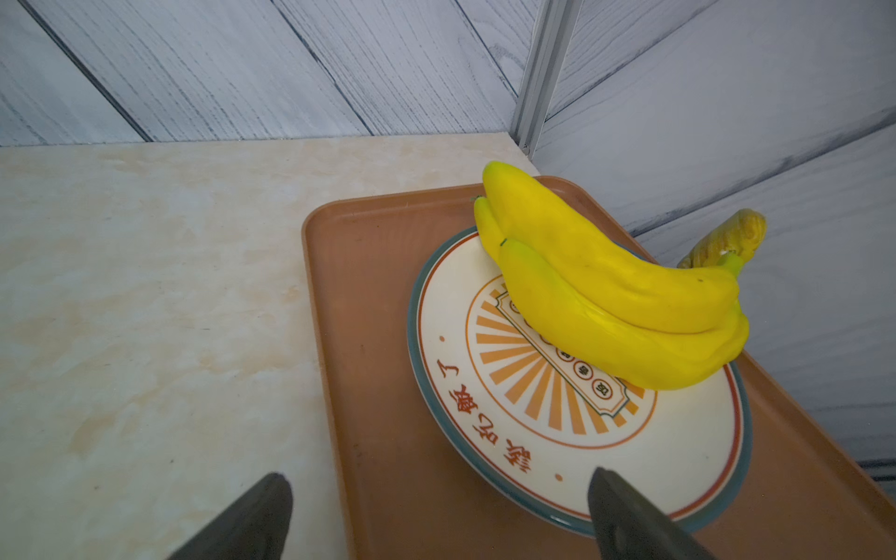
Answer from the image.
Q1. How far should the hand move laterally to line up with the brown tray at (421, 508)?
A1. Left: 0.011m

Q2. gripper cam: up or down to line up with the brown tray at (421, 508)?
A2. Down

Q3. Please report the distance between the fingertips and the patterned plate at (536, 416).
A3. 0.086m

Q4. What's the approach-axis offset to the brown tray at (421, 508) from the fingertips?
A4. 0.024m

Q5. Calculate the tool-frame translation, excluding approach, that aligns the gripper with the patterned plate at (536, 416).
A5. Right: 0.048m, down: 0.042m

